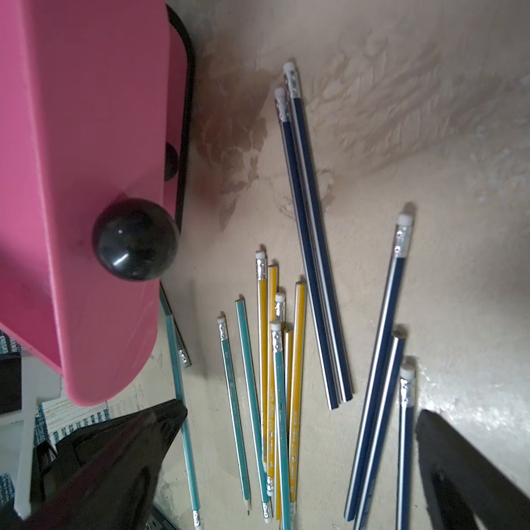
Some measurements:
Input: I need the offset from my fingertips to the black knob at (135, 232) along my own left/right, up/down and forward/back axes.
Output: 57 mm to the left, 48 mm up and 40 mm forward in the hand's frame.
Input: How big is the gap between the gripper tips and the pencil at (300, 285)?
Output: 108 mm away.
